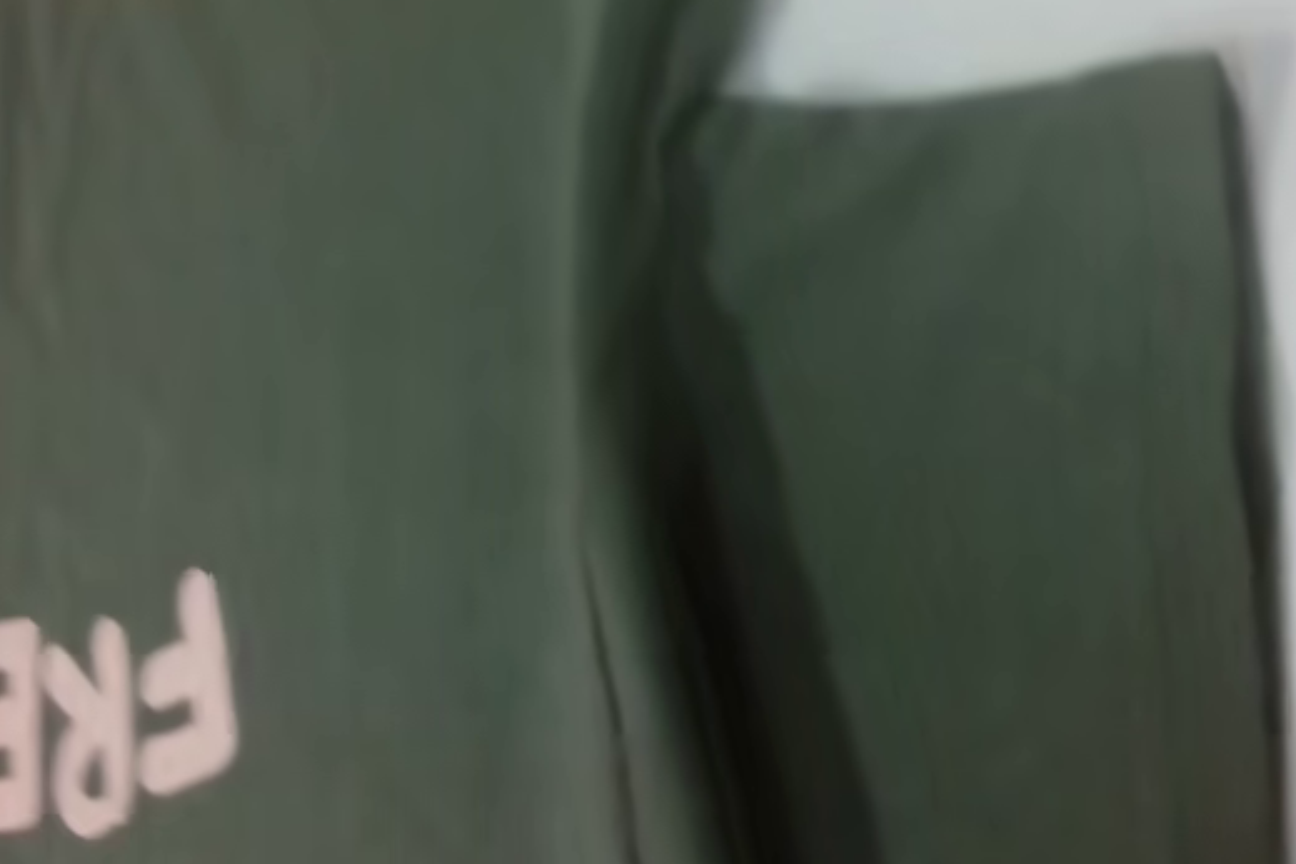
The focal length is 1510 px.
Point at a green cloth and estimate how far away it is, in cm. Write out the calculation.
Position in the image: (975, 515)
Edge pixels: (701, 587), (1267, 553)
Size in pixels = √((1267 − 701)² + (587 − 553)²) = 567 px
Real size ≈ 9.1 cm
Depth = focal length × real size / size in pixels = 1510 × 9.1 / 567 = 24.2 cm
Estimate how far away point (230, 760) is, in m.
0.34
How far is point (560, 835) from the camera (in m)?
0.27
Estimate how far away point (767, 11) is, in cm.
27.0
